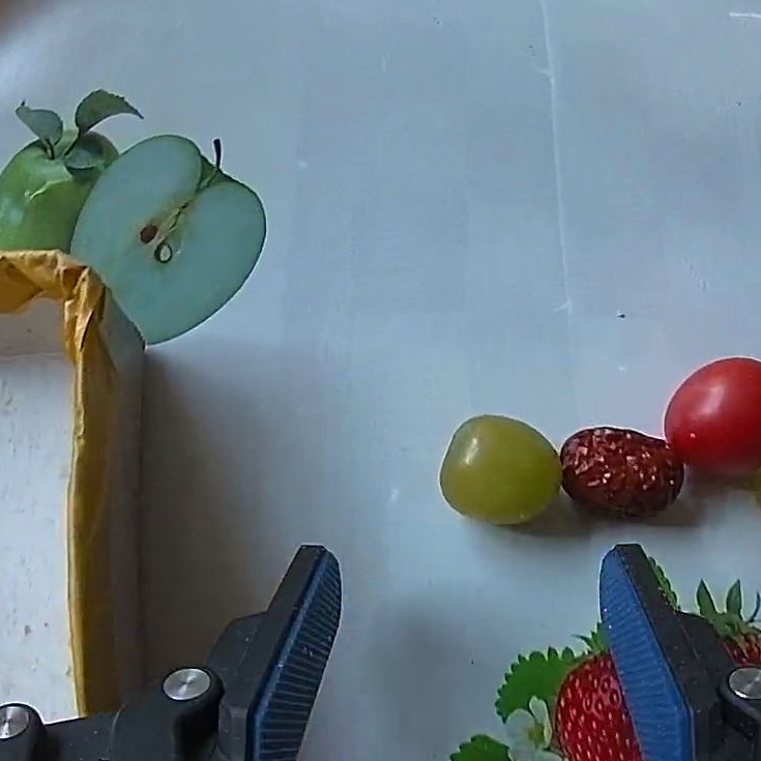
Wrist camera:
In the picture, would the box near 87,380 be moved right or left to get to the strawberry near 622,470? Right.
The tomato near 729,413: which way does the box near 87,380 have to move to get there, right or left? Right.
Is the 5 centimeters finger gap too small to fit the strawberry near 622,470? No.
